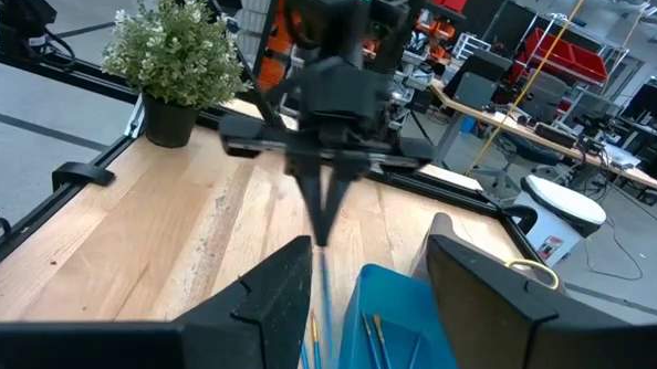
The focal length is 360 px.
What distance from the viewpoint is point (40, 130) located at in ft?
6.066

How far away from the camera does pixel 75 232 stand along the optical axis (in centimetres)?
37.8

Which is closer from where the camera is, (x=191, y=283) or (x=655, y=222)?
(x=191, y=283)

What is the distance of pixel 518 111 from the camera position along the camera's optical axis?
8.434ft

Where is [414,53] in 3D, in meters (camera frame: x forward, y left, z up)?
(2.104, -0.508, 0.777)

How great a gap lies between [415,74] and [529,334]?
229.8cm

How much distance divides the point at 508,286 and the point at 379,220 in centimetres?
54.8

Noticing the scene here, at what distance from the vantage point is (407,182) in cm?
74.0

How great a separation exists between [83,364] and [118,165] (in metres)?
0.529

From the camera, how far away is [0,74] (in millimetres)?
2152

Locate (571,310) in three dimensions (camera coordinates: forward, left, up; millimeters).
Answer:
(59, -41, -22)

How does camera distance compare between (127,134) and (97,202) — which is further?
(127,134)

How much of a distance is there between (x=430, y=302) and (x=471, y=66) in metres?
2.061

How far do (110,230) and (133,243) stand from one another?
0.032 meters

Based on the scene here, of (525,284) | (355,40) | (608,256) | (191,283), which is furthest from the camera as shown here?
(608,256)

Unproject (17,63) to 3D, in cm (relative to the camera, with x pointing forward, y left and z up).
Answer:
(60.3, 52.4, 20.4)

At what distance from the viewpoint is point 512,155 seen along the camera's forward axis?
3.190m

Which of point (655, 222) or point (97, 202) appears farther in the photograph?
point (655, 222)

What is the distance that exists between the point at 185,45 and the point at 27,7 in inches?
12.75

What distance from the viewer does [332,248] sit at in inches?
19.93

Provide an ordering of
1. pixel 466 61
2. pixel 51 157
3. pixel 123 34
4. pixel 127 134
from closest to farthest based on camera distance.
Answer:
pixel 123 34 → pixel 127 134 → pixel 51 157 → pixel 466 61

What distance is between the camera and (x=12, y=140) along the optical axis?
171.5 centimetres

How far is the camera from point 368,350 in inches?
15.13
